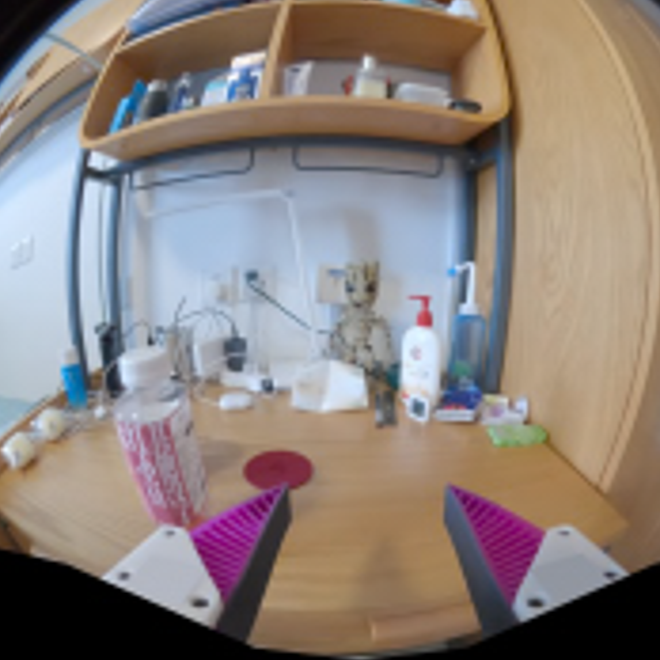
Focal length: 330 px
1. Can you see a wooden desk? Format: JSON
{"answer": true}
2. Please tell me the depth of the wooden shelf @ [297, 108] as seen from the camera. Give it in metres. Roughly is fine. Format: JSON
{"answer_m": 0.44}
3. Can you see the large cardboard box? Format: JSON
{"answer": false}
